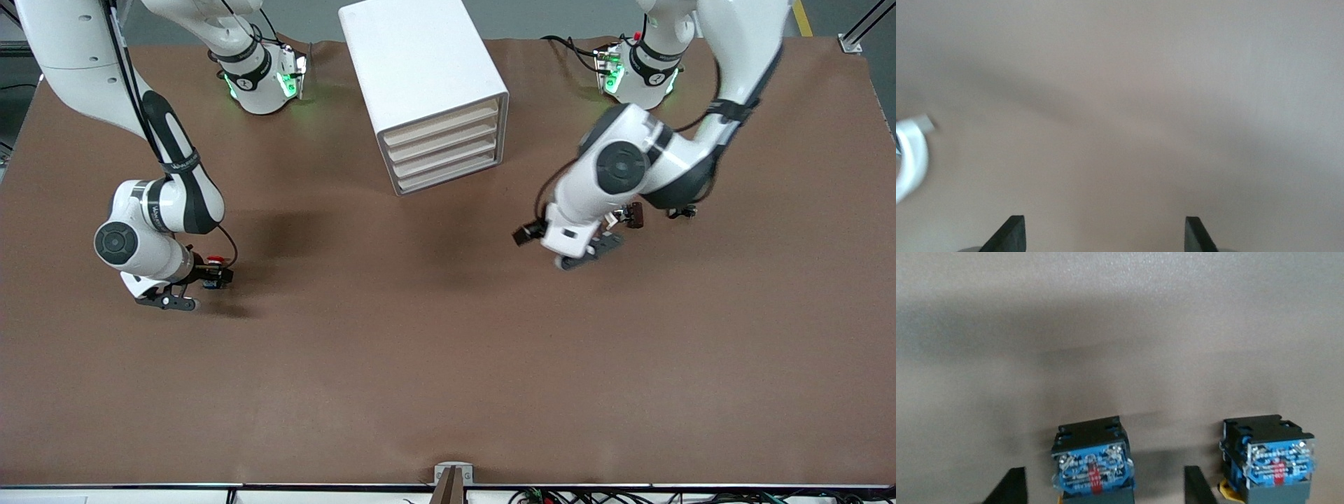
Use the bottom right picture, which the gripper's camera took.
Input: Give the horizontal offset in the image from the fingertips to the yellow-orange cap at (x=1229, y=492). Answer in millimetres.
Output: right: 64 millimetres
